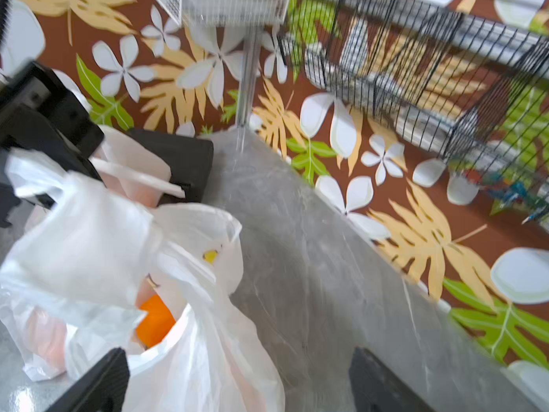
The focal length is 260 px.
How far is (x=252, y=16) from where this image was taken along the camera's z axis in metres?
0.579

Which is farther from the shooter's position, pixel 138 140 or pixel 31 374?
pixel 138 140

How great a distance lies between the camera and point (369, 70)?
561 millimetres

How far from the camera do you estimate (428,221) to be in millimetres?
567

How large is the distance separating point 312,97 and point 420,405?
696mm

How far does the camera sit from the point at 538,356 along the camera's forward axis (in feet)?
1.617

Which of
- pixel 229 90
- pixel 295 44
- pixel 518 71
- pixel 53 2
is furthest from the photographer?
pixel 229 90

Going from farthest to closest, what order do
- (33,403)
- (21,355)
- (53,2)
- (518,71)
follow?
(53,2) → (518,71) → (21,355) → (33,403)

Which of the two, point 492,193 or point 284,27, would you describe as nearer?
point 492,193

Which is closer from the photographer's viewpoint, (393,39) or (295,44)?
(393,39)

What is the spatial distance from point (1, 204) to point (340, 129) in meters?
0.632

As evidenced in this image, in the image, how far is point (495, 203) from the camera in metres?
0.478

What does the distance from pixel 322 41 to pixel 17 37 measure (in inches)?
24.63

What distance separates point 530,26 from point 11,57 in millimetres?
848

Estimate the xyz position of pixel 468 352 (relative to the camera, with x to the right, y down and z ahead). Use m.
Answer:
(0.336, 0.243, 0.515)

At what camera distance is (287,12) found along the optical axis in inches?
26.30

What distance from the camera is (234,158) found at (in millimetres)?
760

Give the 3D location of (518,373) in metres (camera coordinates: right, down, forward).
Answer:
(0.418, 0.273, 0.520)

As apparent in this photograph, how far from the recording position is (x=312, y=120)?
71.9 cm

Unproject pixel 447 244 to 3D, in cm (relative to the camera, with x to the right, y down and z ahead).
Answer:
(32.1, 6.9, 55.1)

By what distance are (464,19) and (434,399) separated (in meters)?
0.523

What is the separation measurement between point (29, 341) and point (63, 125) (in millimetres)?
282

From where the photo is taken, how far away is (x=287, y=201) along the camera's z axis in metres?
0.683
